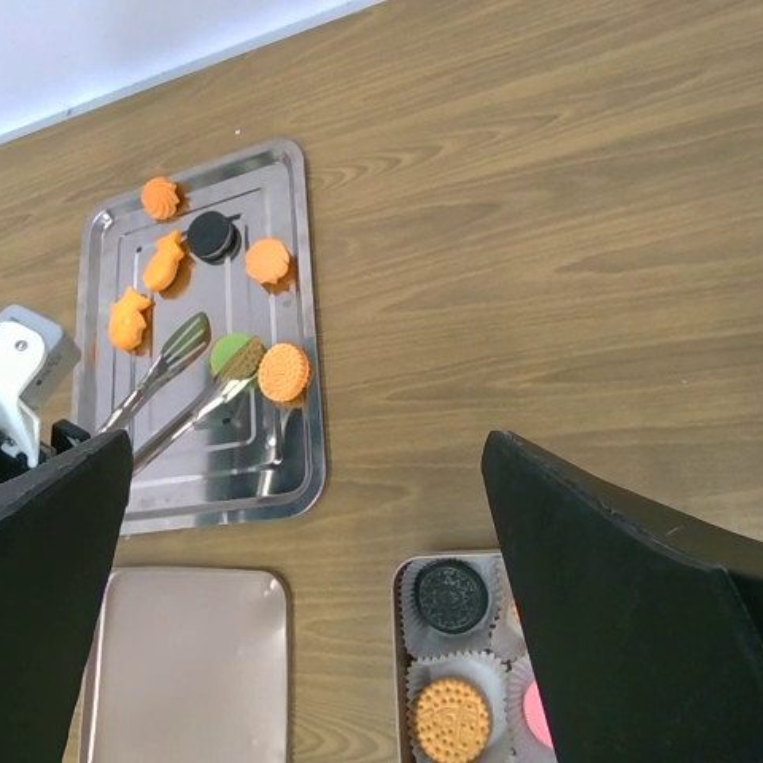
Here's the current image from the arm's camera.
Measured along the approach axis, the fingertips are short of the steel tray located at (250,464) by 194 mm.
The gap from the gripper tips to the round orange cookie located at (450,722) is around 322 mm.
The off-center distance of the steel tray located at (250,464) from the gripper centerline is 44 mm to the left.
